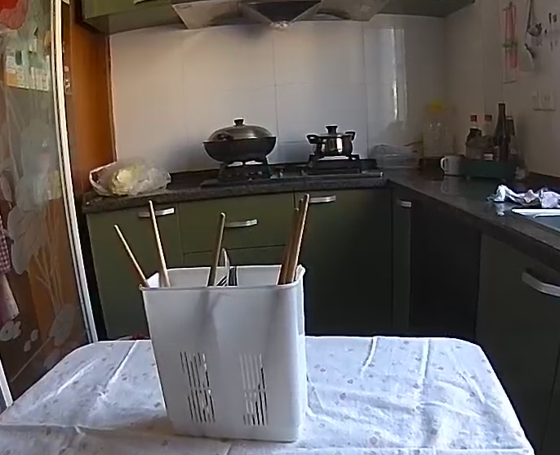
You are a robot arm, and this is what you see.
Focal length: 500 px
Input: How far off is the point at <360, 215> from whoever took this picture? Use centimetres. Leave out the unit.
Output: 207.9
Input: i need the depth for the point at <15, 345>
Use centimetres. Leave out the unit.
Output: 136.4
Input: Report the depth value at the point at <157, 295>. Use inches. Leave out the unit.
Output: 17.2
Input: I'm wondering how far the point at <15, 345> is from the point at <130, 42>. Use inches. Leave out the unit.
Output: 67.1
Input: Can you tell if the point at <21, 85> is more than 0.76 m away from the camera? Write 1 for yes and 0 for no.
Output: 1
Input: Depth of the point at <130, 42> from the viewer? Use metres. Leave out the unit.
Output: 2.446
